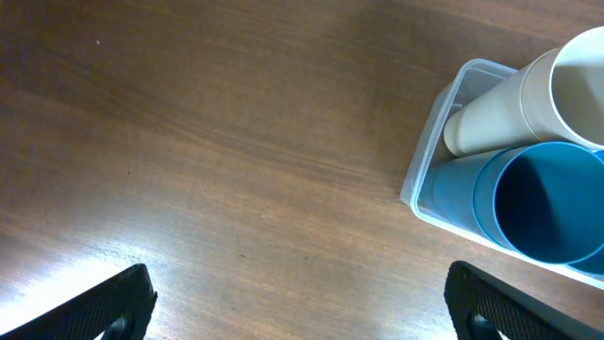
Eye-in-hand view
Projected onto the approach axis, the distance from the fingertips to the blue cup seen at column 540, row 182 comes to 177 mm.
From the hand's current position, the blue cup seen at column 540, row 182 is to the right.
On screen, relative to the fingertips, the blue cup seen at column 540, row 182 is higher.
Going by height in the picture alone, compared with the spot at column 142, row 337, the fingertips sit higher.
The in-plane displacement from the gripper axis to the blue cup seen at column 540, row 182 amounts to 220 mm right and 61 mm down.
